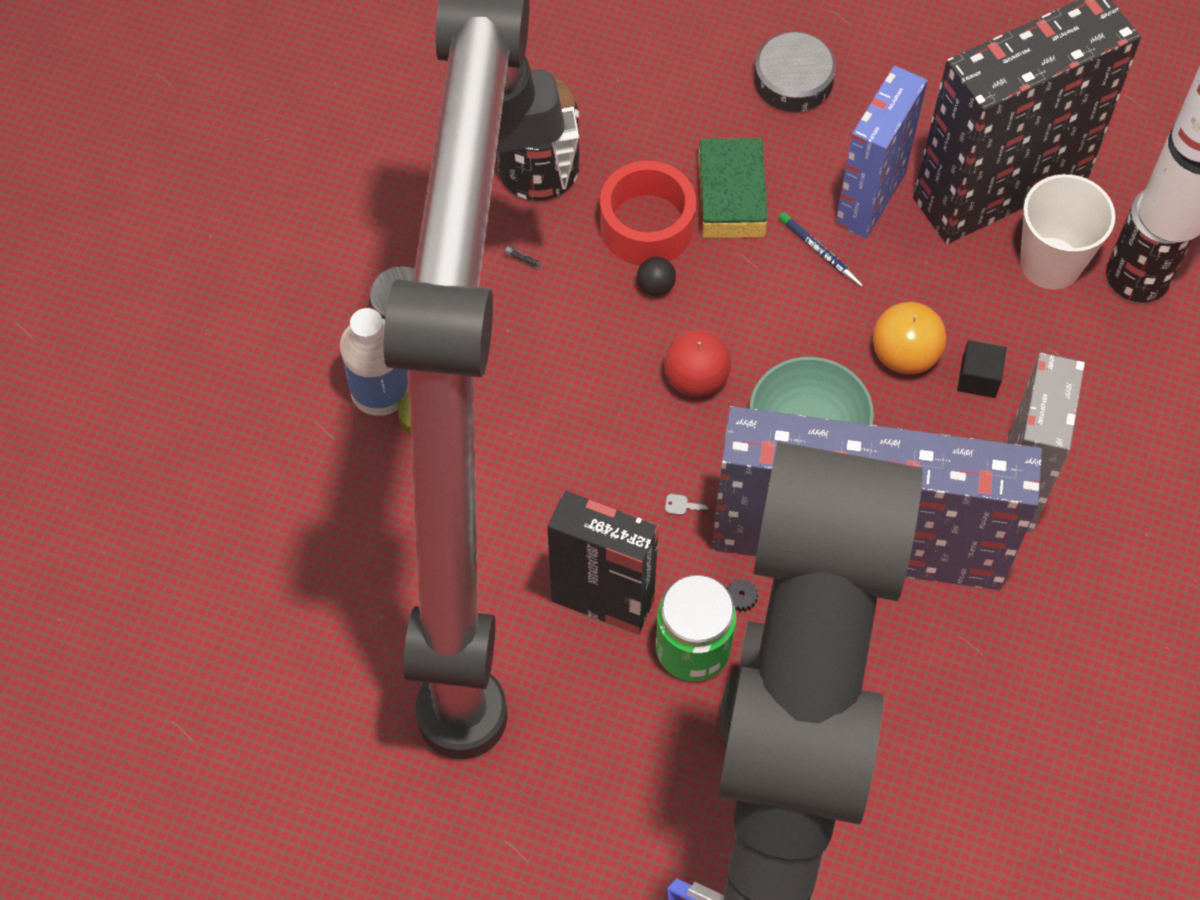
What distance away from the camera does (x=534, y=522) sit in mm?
1993

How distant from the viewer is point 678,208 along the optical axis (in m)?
2.147

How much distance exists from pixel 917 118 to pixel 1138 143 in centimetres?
27.5

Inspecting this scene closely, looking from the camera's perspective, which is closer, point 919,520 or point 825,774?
point 825,774

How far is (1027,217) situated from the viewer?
203.4 centimetres

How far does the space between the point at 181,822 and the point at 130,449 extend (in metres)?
0.382

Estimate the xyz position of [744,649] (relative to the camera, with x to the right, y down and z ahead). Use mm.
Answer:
(123, 170, 1773)

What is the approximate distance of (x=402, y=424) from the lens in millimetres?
2030

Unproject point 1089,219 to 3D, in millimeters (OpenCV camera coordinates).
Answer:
(491, -231, 2082)

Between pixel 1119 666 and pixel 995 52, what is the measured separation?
58.5 cm

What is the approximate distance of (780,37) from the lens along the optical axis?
7.235 feet

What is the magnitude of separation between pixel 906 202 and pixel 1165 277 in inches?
10.83

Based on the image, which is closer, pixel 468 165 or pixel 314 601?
pixel 468 165

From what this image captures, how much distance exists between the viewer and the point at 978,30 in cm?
225.3

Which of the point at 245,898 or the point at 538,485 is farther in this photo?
the point at 538,485

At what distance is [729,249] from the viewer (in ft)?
6.986

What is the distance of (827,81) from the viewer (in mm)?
2182

